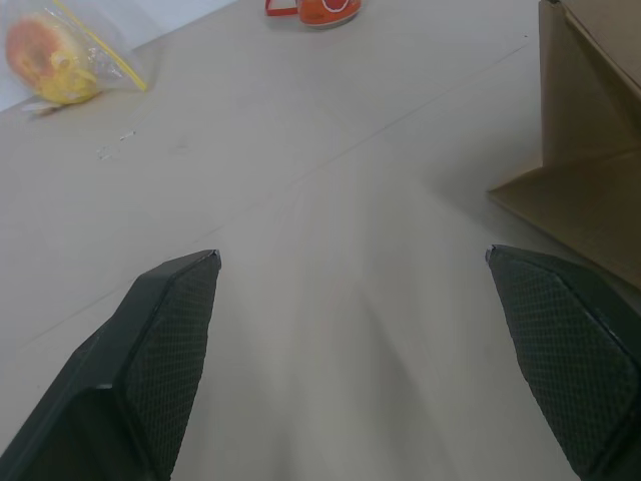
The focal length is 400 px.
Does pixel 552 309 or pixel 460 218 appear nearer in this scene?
pixel 552 309

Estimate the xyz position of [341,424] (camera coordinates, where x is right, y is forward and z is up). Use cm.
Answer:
(0.7, 14.1, -6.4)

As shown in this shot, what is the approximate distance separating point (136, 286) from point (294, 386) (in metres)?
0.097

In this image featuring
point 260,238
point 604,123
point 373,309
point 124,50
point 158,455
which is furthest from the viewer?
point 124,50

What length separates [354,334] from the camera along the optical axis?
16.4cm

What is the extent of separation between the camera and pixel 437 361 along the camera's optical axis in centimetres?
14.7

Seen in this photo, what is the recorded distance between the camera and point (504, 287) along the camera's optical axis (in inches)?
3.69

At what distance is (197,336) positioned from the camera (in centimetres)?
8.3

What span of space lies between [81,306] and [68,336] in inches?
0.71

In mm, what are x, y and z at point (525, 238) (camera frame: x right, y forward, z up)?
(90, 175, 2)

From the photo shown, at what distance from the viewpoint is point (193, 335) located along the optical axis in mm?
80

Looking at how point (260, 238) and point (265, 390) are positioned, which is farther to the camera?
point (260, 238)

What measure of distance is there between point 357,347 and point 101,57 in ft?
1.259

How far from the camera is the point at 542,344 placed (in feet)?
0.256

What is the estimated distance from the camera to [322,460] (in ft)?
0.439

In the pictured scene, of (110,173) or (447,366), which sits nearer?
(447,366)

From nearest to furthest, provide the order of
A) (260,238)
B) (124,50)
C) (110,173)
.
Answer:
(260,238) → (110,173) → (124,50)

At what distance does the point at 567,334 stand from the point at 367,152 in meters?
0.187

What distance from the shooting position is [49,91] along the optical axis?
1.289 ft

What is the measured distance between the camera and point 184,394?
7.5 centimetres

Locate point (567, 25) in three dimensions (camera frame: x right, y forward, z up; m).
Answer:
(0.081, 0.129, 0.072)

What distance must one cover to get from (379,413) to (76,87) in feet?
1.413

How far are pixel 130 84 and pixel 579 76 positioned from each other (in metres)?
0.399
